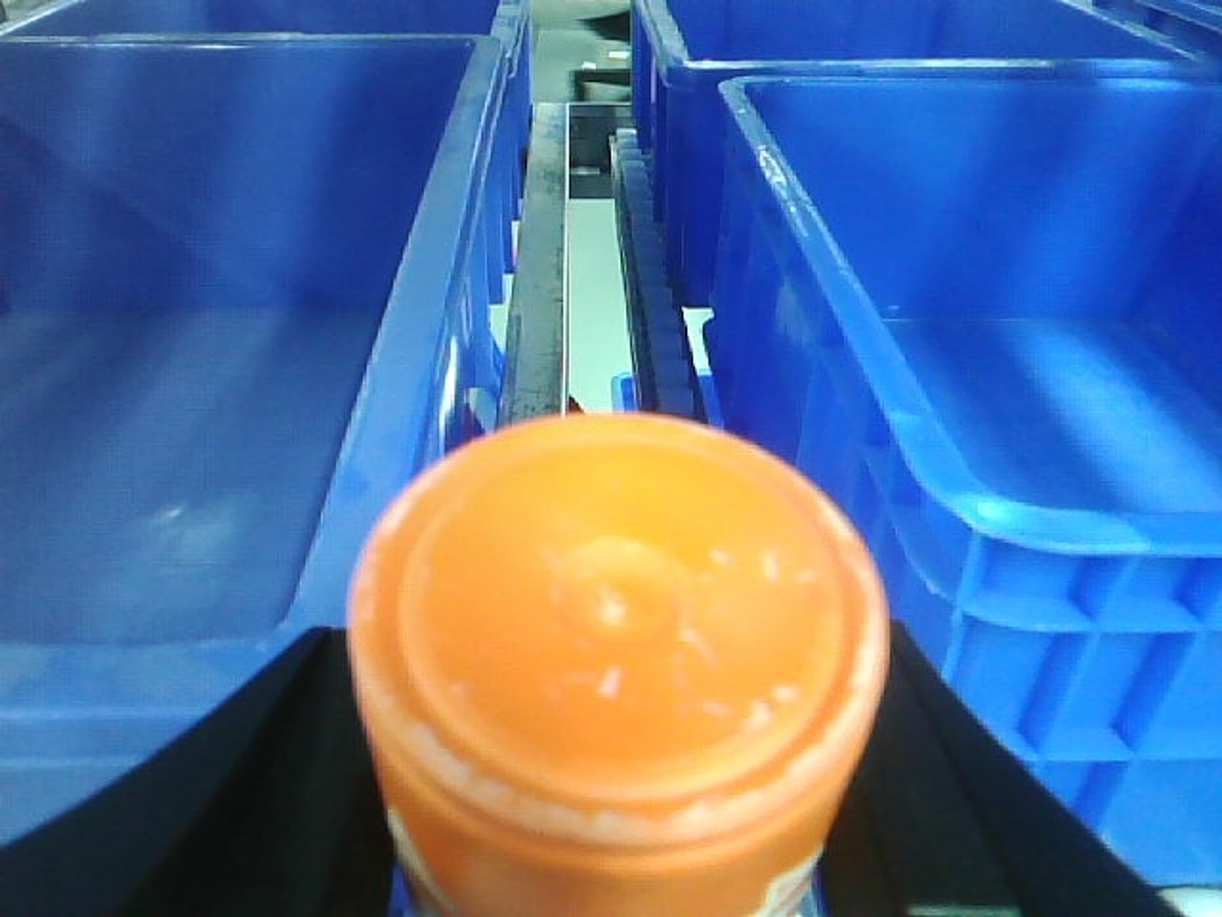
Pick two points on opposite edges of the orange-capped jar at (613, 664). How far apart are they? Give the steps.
True span ≈ 4.7 cm
Edges: (352, 664), (888, 664)
Apparent span = 888 - 352 = 536 px
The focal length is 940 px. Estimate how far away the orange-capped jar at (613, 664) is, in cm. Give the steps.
Depth = focal length · true span / apparent span = 940 · 4.7 / 536 = 8.2 cm
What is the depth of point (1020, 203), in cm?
57.1
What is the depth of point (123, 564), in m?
0.411
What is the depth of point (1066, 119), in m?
0.541
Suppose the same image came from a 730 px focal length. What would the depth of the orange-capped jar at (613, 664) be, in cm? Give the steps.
Depth = focal length · true span / apparent span = 730 · 4.7 / 536 = 6.4 cm
